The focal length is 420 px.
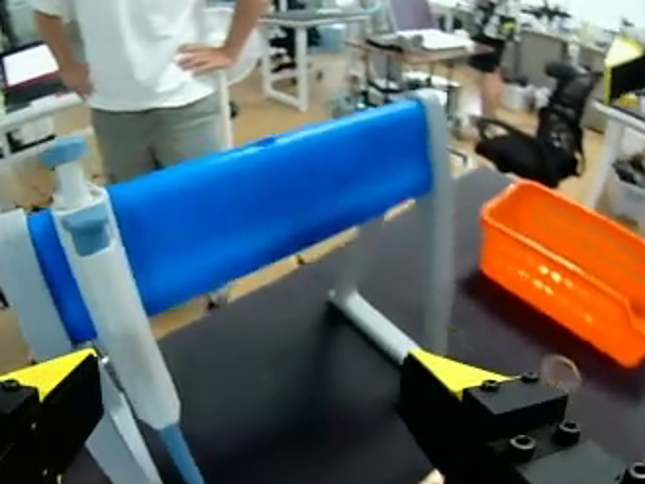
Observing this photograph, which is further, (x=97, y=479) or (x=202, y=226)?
(x=97, y=479)

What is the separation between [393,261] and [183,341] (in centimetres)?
28.9

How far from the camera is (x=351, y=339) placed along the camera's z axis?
1.480 feet

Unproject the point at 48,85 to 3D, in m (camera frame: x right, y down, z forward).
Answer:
(-1.162, -0.669, 1.411)

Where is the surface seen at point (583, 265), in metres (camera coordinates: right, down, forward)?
(0.387, 0.043, 0.527)

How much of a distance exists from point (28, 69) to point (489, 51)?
100.08 inches

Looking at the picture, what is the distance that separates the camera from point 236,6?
3.036ft

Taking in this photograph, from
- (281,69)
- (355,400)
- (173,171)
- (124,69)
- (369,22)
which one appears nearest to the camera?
(173,171)

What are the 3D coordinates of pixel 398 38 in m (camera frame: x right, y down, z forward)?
(0.404, -0.968, 1.830)

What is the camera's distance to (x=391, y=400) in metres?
0.389

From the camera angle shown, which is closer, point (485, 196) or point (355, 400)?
point (355, 400)

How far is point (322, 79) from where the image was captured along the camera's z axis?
3943mm

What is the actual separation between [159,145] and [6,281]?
96.6 cm

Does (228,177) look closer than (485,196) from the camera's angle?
Yes

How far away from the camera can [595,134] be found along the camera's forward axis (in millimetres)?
3304

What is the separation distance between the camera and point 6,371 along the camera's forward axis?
116.5cm

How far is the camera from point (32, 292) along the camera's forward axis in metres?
0.154

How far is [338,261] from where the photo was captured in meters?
0.554

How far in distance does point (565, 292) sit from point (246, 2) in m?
0.945

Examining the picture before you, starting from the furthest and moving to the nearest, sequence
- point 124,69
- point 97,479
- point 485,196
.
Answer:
point 124,69
point 485,196
point 97,479

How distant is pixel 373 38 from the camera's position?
1921 mm

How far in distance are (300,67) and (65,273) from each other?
3.150 metres

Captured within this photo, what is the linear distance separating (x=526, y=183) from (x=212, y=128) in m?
0.804
